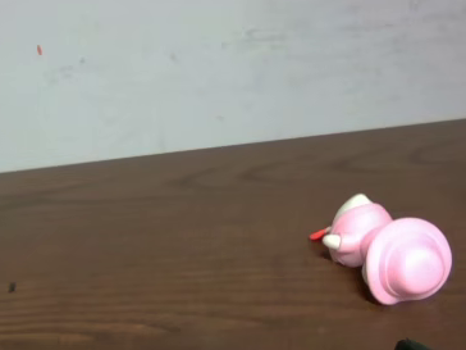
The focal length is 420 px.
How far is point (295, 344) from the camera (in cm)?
30.0
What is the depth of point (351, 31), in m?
0.523
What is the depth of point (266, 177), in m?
0.518
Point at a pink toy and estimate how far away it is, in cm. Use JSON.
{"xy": [401, 250], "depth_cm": 29.4}
